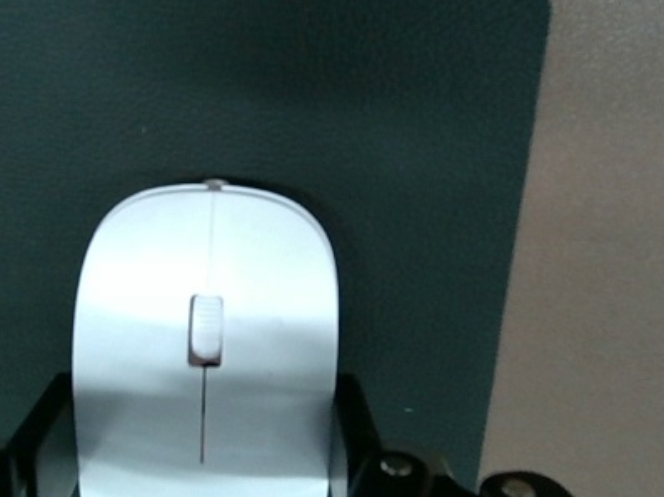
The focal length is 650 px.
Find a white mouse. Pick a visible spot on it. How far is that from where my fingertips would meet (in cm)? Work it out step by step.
Where the fingertips would meet: at (204, 428), depth ≈ 16.4 cm
White mouse: at (204, 317), depth ≈ 13.4 cm
Ahead = object depth - fingertip depth = 13.4 - 16.4 = -3.0 cm
Right of the fingertips ≈ 0.2 cm
Down from the fingertips ≈ -3.4 cm
Distance = √(ahead² + right² + down²) = √((-3.0)² + 0.2² + (-3.4)²) = 4.5 cm
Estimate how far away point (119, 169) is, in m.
0.15
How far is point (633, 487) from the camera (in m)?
0.17
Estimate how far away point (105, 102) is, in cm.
14.3
